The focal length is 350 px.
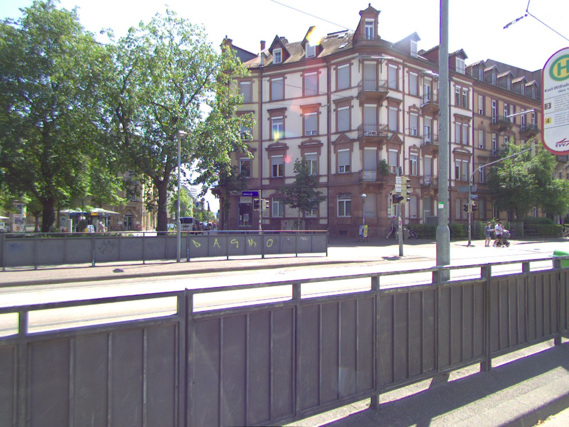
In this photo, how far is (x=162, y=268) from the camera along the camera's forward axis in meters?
9.36

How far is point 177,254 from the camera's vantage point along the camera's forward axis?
1130 centimetres

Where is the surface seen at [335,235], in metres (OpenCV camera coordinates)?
(4.39, 1.79, 30.67)

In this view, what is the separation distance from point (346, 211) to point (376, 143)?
245 inches

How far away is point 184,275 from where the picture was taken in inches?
361

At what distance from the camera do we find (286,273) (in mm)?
9702

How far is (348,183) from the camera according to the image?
101 feet

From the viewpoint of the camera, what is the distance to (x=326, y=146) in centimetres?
3211

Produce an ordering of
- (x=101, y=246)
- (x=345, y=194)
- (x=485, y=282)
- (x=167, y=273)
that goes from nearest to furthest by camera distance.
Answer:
(x=485, y=282) → (x=167, y=273) → (x=101, y=246) → (x=345, y=194)

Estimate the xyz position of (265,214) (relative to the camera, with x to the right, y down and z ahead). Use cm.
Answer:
(-183, 12, 3413)

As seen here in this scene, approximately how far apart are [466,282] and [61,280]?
375 inches

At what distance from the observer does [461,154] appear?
121 ft

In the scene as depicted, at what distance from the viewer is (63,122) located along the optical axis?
595 inches

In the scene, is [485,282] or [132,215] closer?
[485,282]

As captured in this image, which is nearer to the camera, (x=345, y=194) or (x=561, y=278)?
(x=561, y=278)

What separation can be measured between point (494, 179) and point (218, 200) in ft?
89.8

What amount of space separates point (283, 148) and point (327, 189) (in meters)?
5.80

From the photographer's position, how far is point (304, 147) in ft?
108

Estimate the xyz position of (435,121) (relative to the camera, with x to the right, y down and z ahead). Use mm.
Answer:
(1366, -803, 3249)

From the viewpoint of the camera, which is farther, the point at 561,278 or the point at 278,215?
the point at 278,215

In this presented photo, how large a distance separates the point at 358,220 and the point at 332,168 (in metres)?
5.05

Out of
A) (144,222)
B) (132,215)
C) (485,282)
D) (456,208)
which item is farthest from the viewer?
(144,222)

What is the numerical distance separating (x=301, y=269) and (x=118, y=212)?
54.9 metres
